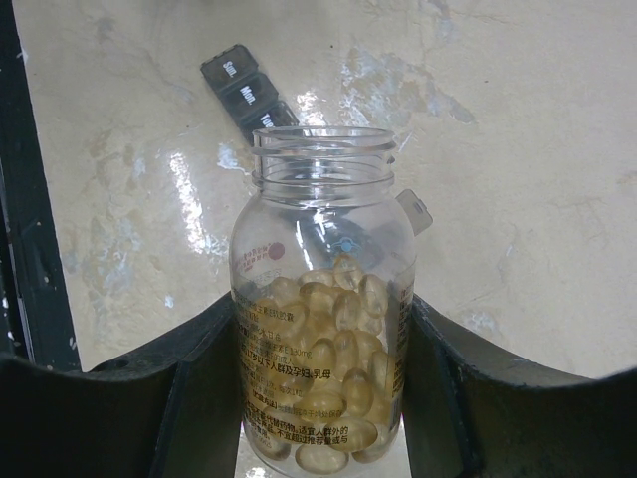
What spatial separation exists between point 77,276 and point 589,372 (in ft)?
1.25

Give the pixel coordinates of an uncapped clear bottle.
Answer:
(323,199)

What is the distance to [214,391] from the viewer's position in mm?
92

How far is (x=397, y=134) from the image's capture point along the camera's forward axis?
1.015 ft

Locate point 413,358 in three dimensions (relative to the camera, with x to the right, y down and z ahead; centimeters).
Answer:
(2.4, 3.2, 11.0)

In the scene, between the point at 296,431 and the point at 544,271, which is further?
the point at 544,271

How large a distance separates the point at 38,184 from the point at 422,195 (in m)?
0.30

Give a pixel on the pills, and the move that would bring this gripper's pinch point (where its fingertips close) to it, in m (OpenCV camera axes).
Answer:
(333, 319), offset (0.003, -0.001, -0.057)

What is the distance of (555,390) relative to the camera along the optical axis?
0.04m

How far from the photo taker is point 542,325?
0.925ft

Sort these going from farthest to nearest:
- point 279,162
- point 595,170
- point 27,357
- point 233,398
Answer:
point 595,170
point 27,357
point 233,398
point 279,162

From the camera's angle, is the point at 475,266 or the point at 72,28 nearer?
the point at 475,266

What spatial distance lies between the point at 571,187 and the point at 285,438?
0.30 metres

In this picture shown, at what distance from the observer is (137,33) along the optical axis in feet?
1.07

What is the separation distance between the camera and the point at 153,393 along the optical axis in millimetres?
60

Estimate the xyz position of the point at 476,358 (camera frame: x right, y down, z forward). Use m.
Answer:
(0.031, 0.023, 0.079)

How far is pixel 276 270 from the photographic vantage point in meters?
0.09

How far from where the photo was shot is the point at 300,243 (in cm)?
9.0

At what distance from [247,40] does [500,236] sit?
259mm
